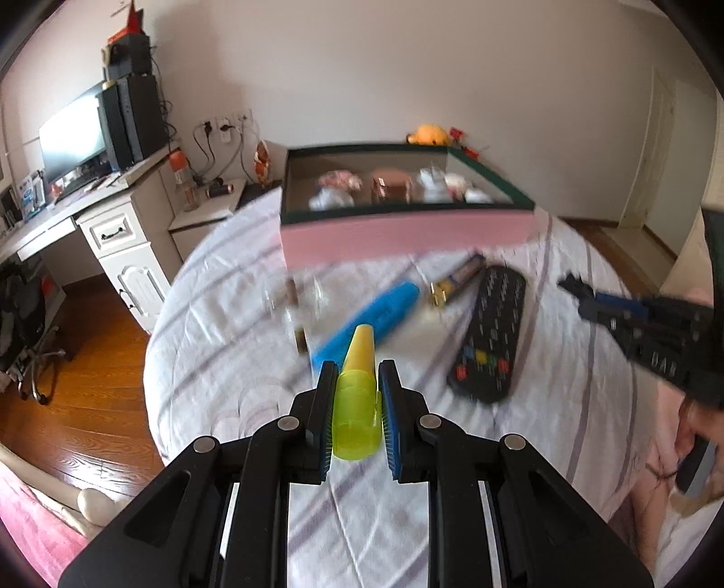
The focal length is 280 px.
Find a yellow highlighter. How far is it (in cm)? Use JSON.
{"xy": [358, 400], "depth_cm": 9.4}
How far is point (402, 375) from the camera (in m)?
0.176
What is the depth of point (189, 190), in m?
0.919
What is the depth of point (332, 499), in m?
0.119
